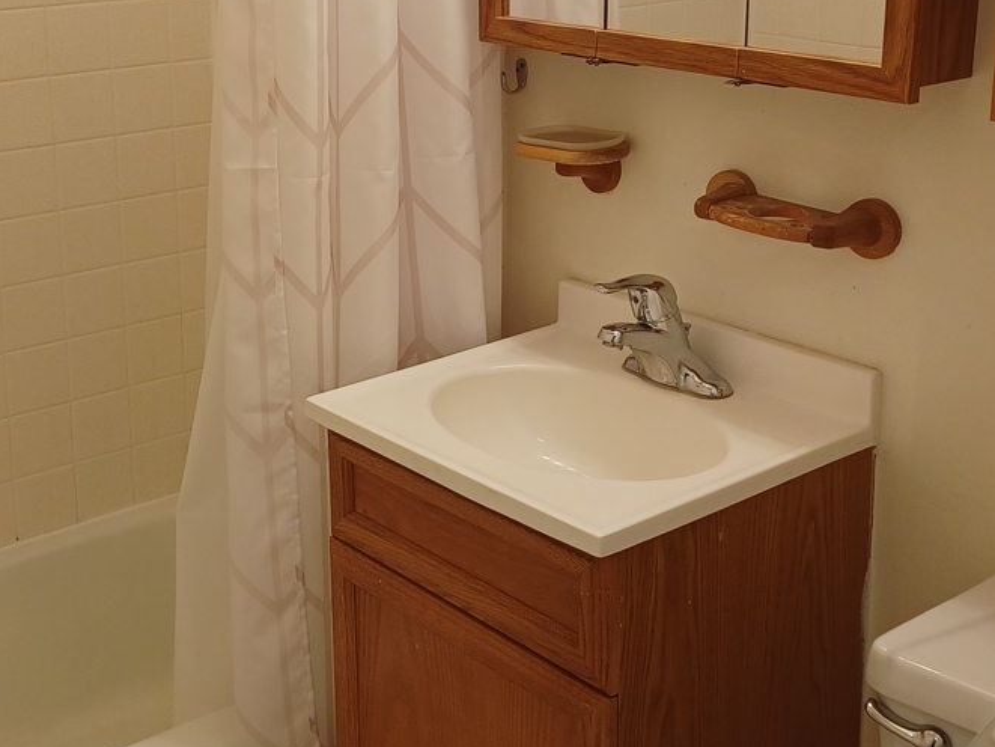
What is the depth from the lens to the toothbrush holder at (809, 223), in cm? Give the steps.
Edges: (705, 193), (901, 235)
Physical span across the view ≈ 22.5 cm
Span in pixels = √((901 − 705)² + (235 − 193)²) = 200 px
Focal length ≈ 1570 px
Depth = focal length × physical span / span in pixels = 1570 × 22.5 / 200 = 176.6 cm
